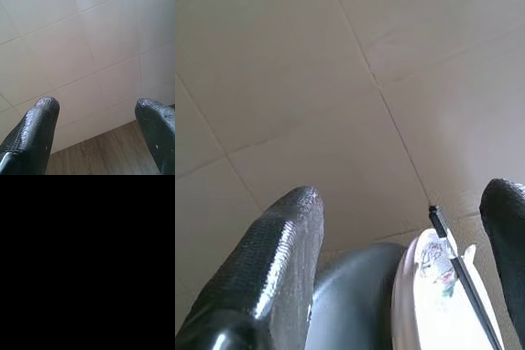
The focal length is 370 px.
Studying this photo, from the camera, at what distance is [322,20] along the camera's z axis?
0.431 m

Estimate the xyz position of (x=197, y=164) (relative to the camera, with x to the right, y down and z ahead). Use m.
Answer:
(-0.233, -0.016, 0.585)

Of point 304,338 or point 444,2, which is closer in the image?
point 304,338

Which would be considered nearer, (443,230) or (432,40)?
(443,230)

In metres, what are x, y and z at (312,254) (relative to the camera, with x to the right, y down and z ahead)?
(-0.009, 0.019, 0.088)

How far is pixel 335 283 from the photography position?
23.7 cm

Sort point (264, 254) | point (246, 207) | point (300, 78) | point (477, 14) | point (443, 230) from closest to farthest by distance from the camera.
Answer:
1. point (264, 254)
2. point (443, 230)
3. point (477, 14)
4. point (300, 78)
5. point (246, 207)

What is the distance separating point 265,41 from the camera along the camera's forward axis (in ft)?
1.515

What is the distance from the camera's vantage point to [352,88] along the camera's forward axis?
0.458 metres

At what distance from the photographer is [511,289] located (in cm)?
8.1

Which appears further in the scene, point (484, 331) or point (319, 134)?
point (319, 134)

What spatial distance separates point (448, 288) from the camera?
320 mm

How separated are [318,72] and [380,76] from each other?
0.078m

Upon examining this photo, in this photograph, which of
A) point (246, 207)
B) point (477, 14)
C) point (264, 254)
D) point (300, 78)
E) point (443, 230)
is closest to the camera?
point (264, 254)

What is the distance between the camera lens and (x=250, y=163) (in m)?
0.553

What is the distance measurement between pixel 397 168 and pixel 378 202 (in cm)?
6.1

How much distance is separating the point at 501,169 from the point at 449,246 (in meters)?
0.177

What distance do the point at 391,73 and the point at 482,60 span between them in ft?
0.337

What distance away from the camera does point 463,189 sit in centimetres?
47.7

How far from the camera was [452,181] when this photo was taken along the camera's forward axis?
477 mm

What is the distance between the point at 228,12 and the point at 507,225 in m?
0.467

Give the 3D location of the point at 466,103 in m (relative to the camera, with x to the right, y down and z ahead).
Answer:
(0.136, -0.084, 0.427)

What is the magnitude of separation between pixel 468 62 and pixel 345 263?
0.894 feet
